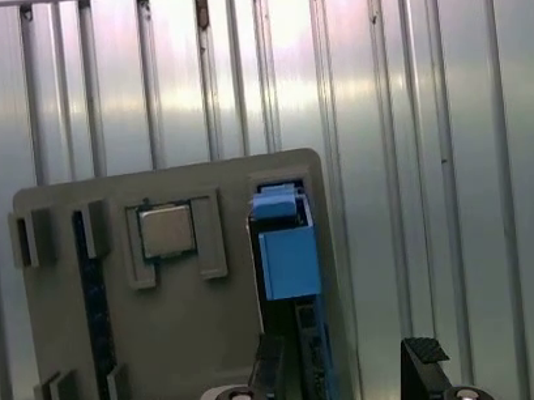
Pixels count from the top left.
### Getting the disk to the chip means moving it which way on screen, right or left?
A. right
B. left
B

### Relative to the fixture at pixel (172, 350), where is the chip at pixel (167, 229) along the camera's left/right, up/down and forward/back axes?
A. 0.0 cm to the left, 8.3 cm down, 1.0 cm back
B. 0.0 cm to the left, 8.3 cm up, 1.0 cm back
B

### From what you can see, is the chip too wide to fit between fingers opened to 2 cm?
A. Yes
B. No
A

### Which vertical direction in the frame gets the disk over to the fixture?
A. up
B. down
B

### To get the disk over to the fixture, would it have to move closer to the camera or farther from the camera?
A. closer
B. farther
B

